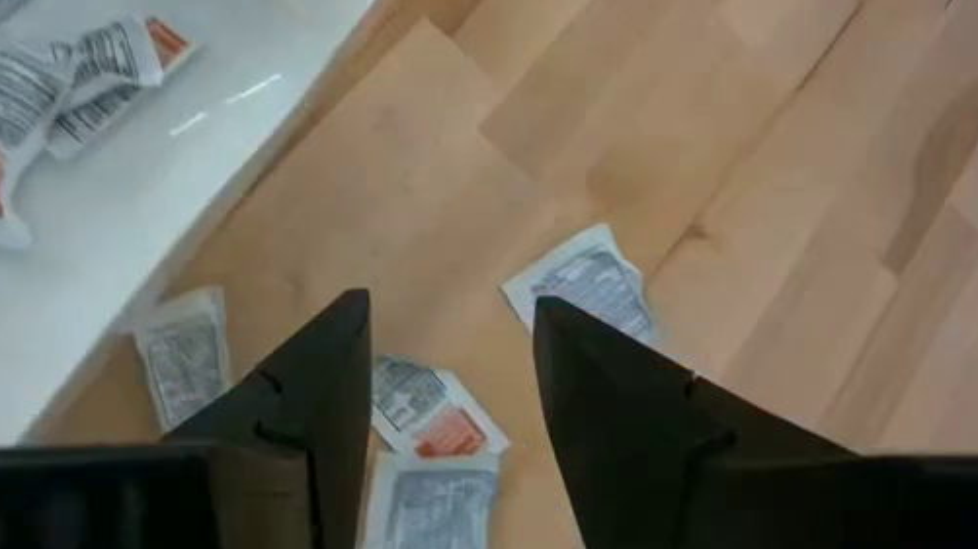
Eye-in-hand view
- the white dish at column 301, row 30 left or right of hand: left
- jaw alignment to the loose packets at column 428, row 421: 2 millimetres to the left, 85 millimetres down
- jaw tips to the white dish at column 301, row 30 forward along the gripper's axis: 131 millimetres
